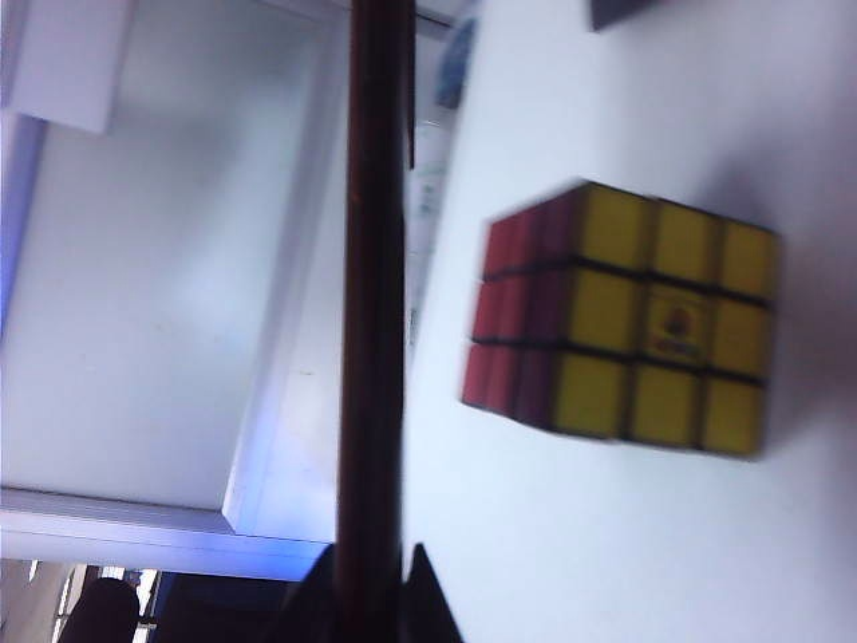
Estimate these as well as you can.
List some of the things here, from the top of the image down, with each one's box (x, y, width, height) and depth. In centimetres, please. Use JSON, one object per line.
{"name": "dark object", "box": [333, 0, 81, 643], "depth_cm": 8.4}
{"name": "white framed panel", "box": [0, 1, 348, 579], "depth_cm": 58.3}
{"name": "dark object", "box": [437, 17, 40, 93], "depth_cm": 62.9}
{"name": "rubik's cube", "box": [462, 184, 316, 271], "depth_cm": 13.7}
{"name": "dark object", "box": [59, 579, 80, 64], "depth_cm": 127.9}

